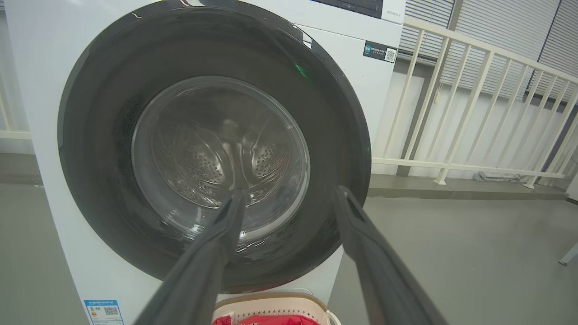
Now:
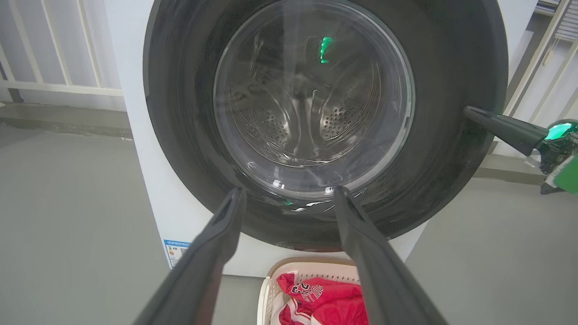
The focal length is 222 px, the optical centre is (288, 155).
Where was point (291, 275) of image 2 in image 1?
[227, 318]
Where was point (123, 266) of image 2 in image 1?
out of view
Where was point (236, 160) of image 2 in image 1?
[162, 208]
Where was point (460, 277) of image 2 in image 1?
hidden
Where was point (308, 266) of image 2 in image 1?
[244, 306]
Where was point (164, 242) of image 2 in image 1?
[85, 303]
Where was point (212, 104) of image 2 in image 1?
[133, 156]
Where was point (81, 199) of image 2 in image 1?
out of view
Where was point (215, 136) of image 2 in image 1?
[138, 187]
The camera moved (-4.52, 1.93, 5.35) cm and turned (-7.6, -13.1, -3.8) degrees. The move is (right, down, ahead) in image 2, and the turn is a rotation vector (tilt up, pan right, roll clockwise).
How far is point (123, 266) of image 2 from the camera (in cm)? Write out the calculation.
Match in image 1: out of view, so can't triangulate
Estimated depth ~ 57.3 cm
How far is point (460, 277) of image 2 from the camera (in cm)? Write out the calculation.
Match in image 1: hidden, so can't triangulate
Estimated depth ~ 63.0 cm
